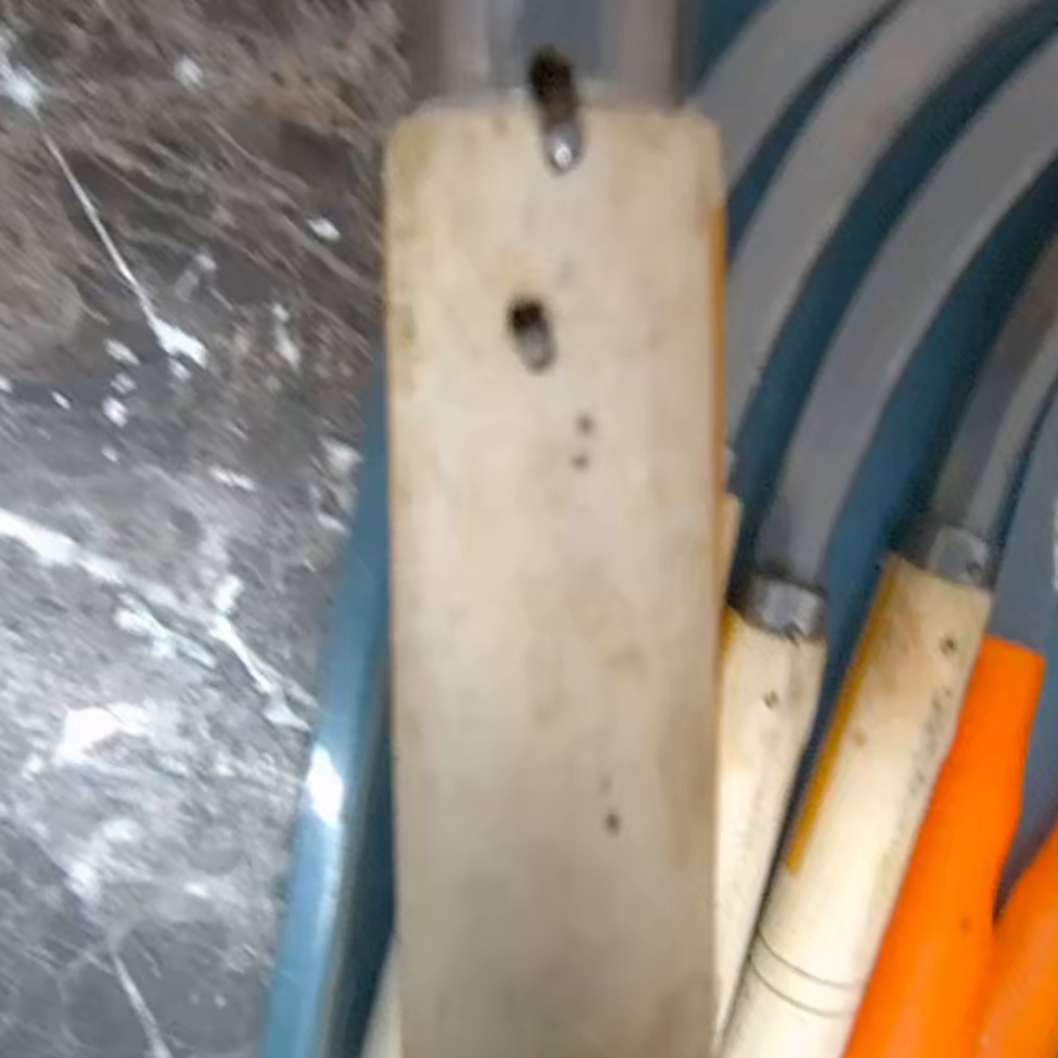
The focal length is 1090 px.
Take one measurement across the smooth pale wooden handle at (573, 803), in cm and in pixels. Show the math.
Actual span ≈ 2.1 cm
Opposite edges: (394, 803), (712, 803)
Span in pixels = 712 − 394 = 318 px
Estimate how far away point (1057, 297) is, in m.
0.206
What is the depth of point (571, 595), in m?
0.064
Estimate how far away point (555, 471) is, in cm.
6.2
